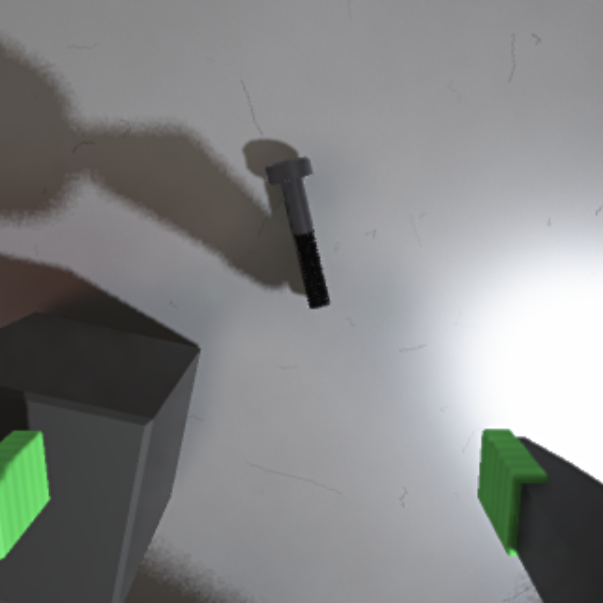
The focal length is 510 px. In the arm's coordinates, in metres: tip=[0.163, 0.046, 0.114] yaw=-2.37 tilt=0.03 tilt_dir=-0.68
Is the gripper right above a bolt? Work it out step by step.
Bolt: at (300, 225)
Going straight down, the gripper lands at: (280, 359)
Error right in the image: about 0.009 m
Error up in the image: about 0.049 m
Image right, in the arm's axes = (cos(yaw), sin(yaw)) = (cos(-2.37), sin(-2.37)) = (-0.717, -0.697)
Image up, in the arm's axes = (-sin(yaw), cos(yaw)) = (0.697, -0.717)
Move = error right * image right + error up * image up = 0.009 * (-0.717, -0.697) + 0.049 * (0.697, -0.717) = (0.028, -0.041) m
New position = tip + move = (0.163, 0.046) + (0.028, -0.041) = (0.191, 0.005) m
Distance to move = sqrt(0.028^2 + (-0.041)^2) = 0.050 m
Lined up (within 0.02 m)? 0.050 >= 0.02, so no
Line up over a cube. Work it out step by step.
Cube: at (87, 446)
Going straight down, the gripper lands at: (280, 359)
Error right in the image: about -0.044 m
Error up in the image: about -0.002 m
Image right, in the arm's axes = (cos(yaw), sin(yaw)) = (cos(-2.37), sin(-2.37)) = (-0.717, -0.697)
Image up, in the arm's axes = (-sin(yaw), cos(yaw)) = (0.697, -0.717)
Move = error right * image right + error up * image up = -0.044 * (-0.717, -0.697) + (-0.002) * (0.697, -0.717) = (0.030, 0.032) m
New position = tip + move = (0.163, 0.046) + (0.030, 0.032) = (0.193, 0.078) m
Distance to move = sqrt(0.030^2 + 0.032^2) = 0.044 m
Lined up to begin with (within 0.02 m)? 0.044 >= 0.02, so no
